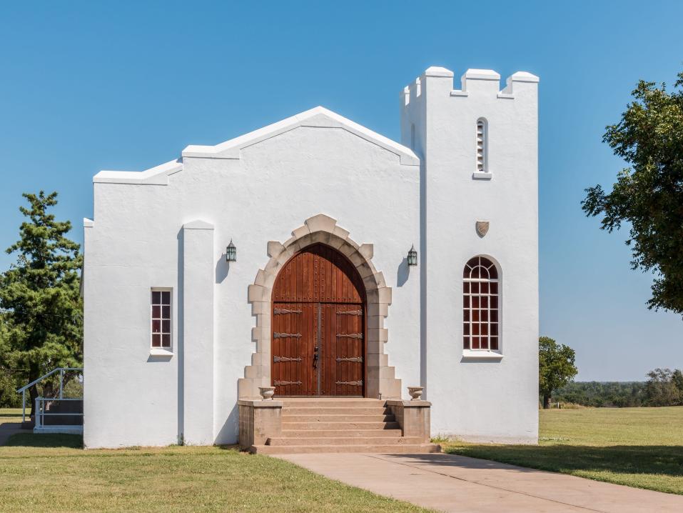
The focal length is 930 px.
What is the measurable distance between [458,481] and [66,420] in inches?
540

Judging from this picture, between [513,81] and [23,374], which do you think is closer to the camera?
[513,81]

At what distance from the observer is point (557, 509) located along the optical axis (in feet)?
33.6

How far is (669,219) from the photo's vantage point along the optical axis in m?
14.5

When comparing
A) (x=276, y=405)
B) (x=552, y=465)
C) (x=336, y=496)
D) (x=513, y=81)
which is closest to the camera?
(x=336, y=496)

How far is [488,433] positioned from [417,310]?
9.76 ft

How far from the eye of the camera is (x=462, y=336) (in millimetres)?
19624

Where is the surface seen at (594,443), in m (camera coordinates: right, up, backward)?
(5.50, -4.06, -20.26)

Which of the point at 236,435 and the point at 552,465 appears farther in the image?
the point at 236,435

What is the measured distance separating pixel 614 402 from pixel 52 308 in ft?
122

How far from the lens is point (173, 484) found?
1222 cm

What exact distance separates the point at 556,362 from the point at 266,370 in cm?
3191

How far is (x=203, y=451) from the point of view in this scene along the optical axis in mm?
17017

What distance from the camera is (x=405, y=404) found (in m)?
17.8

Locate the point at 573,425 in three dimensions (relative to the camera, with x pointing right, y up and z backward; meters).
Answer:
(6.71, -4.88, -26.92)

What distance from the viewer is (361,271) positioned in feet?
63.8

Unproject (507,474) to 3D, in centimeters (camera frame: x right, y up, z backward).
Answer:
(239, -313, -1335)

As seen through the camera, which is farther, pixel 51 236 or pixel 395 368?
pixel 51 236

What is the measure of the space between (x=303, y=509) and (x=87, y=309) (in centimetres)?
929

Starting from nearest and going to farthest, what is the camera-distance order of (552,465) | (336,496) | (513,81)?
(336,496)
(552,465)
(513,81)

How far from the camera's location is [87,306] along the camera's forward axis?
18.1 metres

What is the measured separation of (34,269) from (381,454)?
19715mm

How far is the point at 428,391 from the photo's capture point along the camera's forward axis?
63.3 feet
